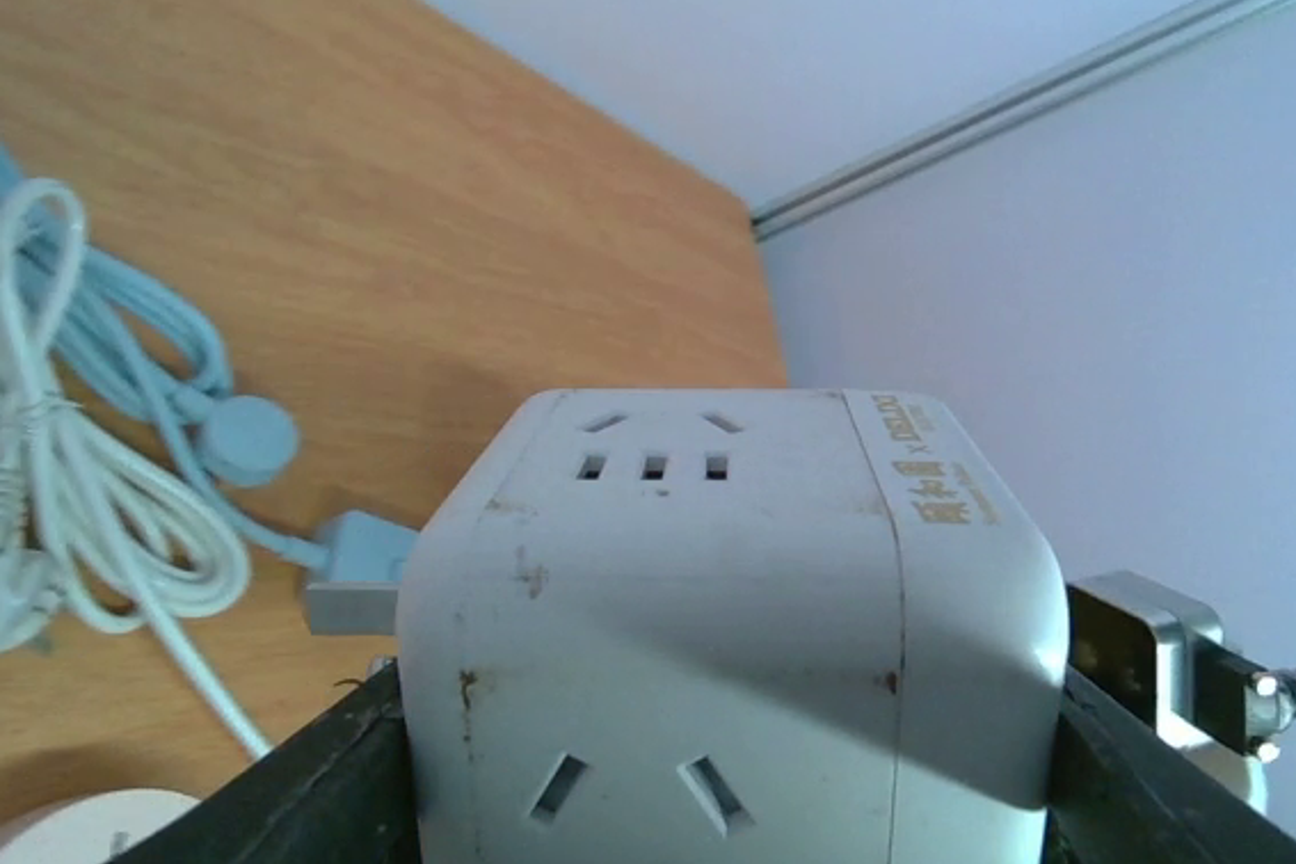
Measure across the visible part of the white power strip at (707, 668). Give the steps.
Actual span ≈ 5.6 cm
Edge pixels: (401, 668), (1061, 668)
Apparent span = 1061 − 401 = 660 px
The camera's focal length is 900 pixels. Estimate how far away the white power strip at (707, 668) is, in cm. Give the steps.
Distance = focal length × actual span ÷ apparent span = 900 × 5.6 ÷ 660 = 7.6 cm
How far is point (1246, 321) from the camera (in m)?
0.754
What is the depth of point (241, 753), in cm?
35.3
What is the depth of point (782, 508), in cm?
8.1
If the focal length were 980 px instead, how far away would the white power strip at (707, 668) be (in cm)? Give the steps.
Distance = focal length × actual span ÷ apparent span = 980 × 5.6 ÷ 660 = 8.3 cm
